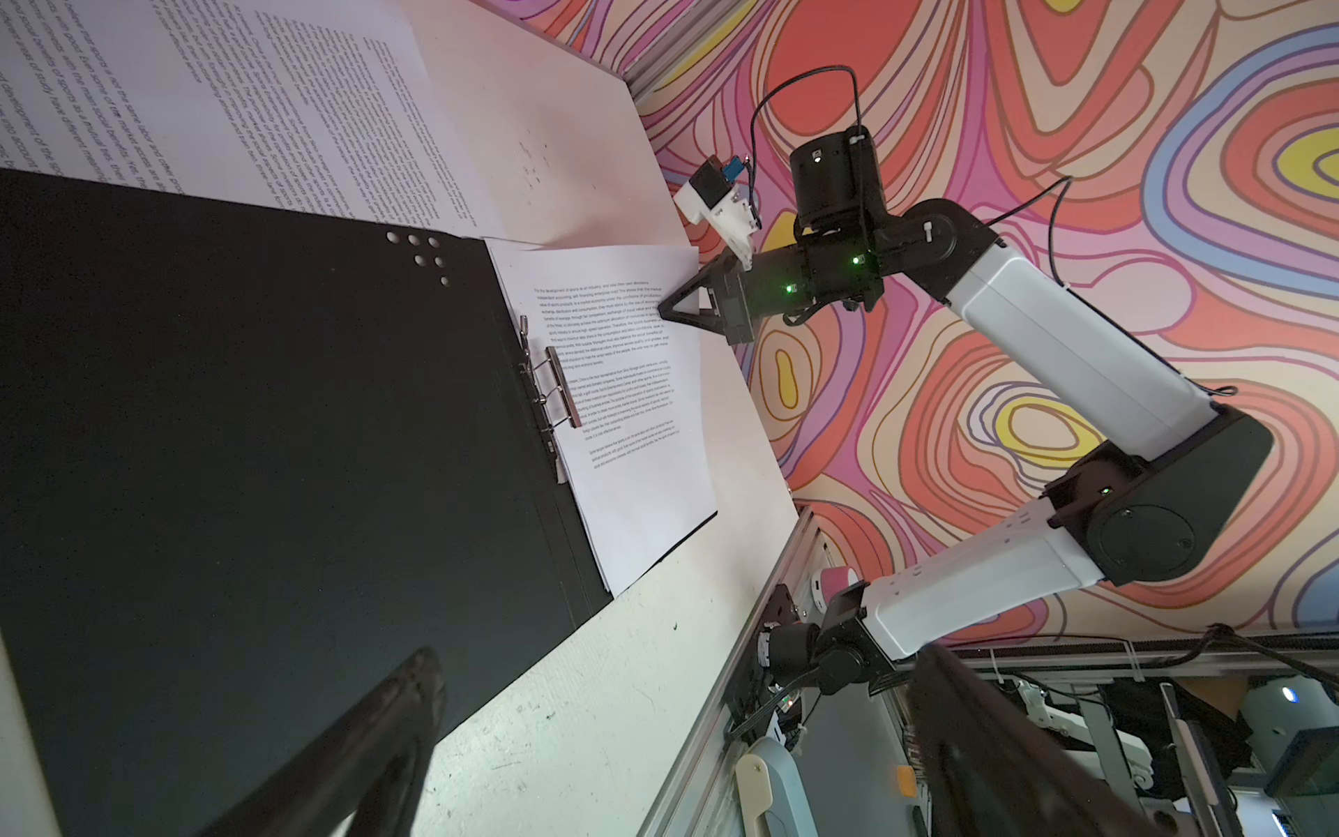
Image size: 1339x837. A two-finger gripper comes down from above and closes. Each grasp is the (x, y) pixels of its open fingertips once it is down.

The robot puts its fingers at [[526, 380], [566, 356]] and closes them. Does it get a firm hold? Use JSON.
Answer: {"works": true}

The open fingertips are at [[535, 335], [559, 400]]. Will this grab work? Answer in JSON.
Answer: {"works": false, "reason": "finger_hits_object"}

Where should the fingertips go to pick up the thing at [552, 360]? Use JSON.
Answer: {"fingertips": [[534, 409], [574, 384]]}

